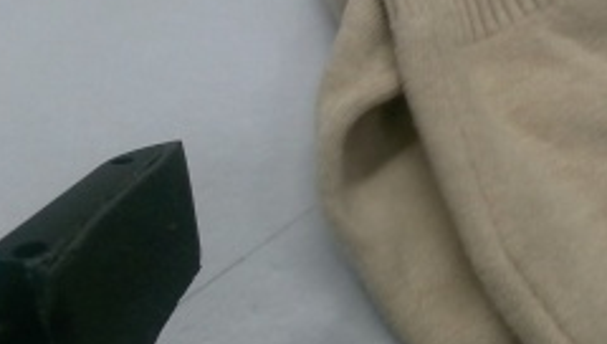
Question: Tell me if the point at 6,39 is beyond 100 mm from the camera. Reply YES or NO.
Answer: YES

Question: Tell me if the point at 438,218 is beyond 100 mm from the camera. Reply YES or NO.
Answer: YES

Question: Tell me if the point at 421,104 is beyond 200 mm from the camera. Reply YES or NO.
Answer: NO

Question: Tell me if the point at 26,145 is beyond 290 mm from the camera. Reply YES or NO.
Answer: NO

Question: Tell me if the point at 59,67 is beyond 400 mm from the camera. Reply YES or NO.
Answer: NO

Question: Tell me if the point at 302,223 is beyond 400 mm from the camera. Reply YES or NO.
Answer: NO

